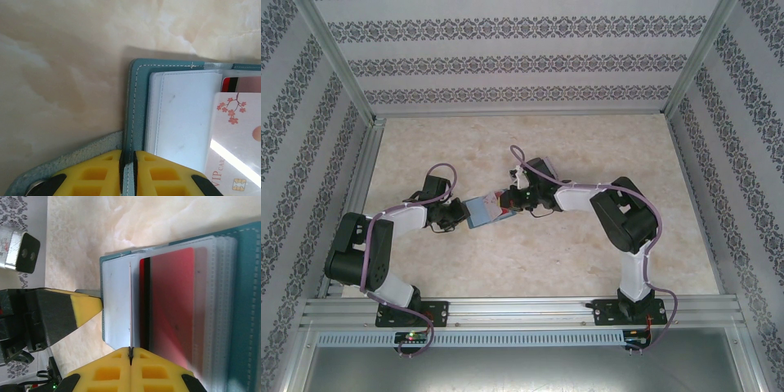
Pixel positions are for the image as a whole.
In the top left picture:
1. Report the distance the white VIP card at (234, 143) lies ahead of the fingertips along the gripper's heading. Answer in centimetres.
3.1 cm
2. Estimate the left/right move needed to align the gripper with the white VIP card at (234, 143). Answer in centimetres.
right: 8.5 cm
